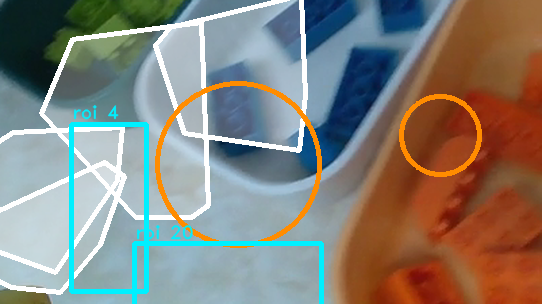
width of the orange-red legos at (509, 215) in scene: 3 centimetres
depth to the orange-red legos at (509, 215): 29 centimetres
